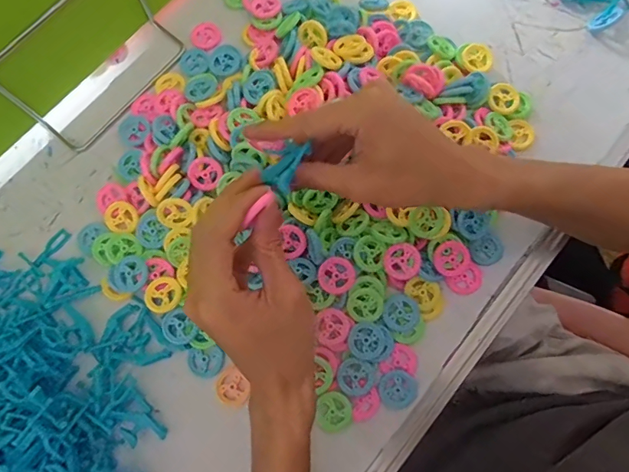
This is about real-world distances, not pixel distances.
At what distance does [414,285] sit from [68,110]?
363mm

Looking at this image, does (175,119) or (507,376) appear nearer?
(175,119)

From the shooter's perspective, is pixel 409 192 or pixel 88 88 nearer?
pixel 409 192

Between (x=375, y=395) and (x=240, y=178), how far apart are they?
0.21 m

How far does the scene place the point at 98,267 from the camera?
37.8 cm

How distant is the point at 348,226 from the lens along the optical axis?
0.38m

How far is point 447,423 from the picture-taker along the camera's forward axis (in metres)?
0.48

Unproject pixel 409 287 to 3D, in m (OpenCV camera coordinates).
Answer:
(0.080, 0.043, 0.371)

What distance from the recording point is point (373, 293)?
363 mm

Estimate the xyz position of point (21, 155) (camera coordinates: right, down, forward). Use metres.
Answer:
(-0.277, -0.076, 0.417)

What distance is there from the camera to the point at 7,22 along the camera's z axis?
0.41 m

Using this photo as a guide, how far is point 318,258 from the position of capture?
0.36 meters

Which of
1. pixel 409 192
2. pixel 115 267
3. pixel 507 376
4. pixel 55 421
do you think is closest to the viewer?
pixel 409 192

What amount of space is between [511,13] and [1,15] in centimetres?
48.7

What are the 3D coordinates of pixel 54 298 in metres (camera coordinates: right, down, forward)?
(-0.218, 0.052, 0.371)

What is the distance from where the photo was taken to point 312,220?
373 mm

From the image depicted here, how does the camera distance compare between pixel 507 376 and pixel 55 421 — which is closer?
pixel 55 421

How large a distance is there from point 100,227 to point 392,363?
0.28 metres

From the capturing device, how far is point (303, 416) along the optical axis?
0.27 m

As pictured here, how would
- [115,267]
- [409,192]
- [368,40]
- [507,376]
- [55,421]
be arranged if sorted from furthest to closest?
[507,376]
[368,40]
[115,267]
[55,421]
[409,192]

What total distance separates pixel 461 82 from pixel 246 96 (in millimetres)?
193

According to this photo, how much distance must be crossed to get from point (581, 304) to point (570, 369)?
0.13 m

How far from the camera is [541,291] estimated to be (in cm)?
59.6
